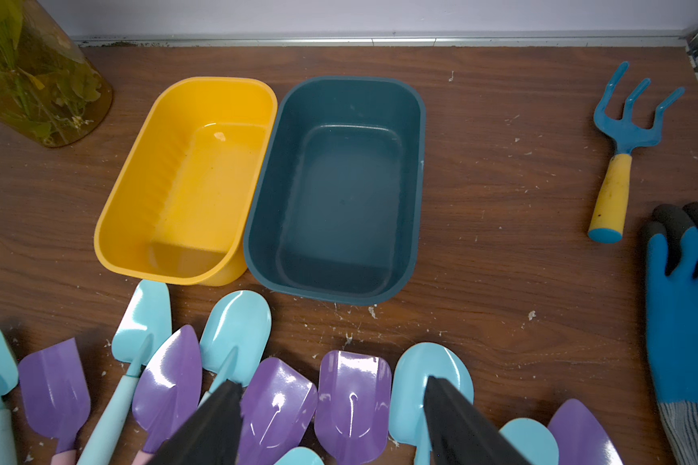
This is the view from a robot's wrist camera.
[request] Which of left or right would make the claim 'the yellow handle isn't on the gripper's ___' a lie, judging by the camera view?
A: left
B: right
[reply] B
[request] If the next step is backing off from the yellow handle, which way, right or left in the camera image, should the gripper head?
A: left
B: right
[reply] A
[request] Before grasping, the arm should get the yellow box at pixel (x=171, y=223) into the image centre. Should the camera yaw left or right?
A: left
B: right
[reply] A
